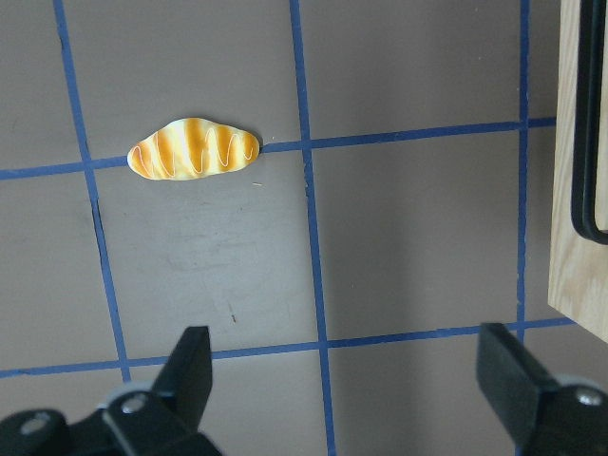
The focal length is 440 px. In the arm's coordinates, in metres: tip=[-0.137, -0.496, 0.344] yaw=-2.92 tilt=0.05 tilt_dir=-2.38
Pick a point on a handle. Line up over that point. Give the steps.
Handle: pixel (583, 209)
Spot straight below the gripper: (315, 205)
Offset right in the picture ≈ 0.188 m
Offset up in the picture ≈ 0.018 m
Picture right, in the arm's axes = (cos(yaw), sin(yaw)) = (cos(-2.92), sin(-2.92)) = (-0.976, -0.220)
Picture up, in the arm's axes = (-sin(yaw), cos(yaw)) = (0.220, -0.976)
Move = offset right × picture right + offset up × picture up = 0.188 × (-0.976, -0.220) + 0.018 × (0.220, -0.976) = (-0.180, -0.059) m
Goal = tip + move = (-0.137, -0.496) + (-0.180, -0.059) = (-0.317, -0.555) m
Length of the move = √((-0.180)² + (-0.059)²) = 0.189 m
Already lined up (within 0.02 m)? 0.189 ≥ 0.02, so no
